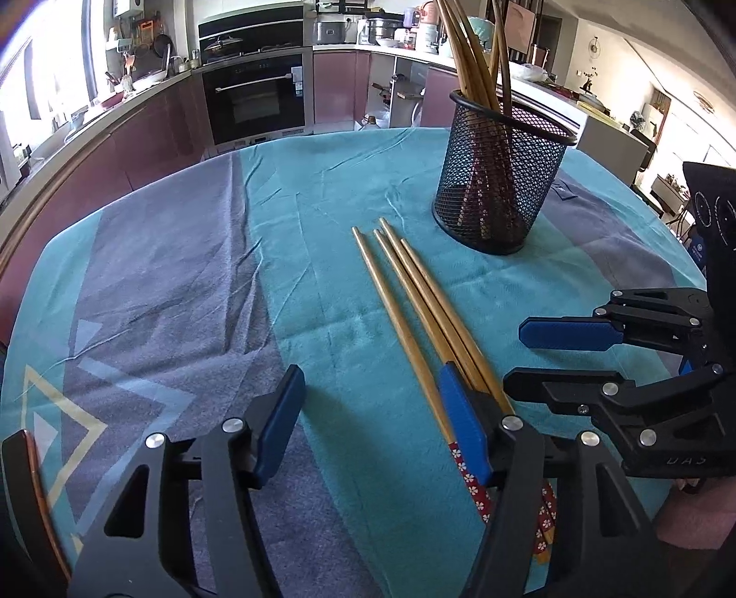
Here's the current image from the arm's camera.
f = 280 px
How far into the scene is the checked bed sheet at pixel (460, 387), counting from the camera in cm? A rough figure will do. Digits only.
not visible
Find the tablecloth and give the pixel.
(184, 276)
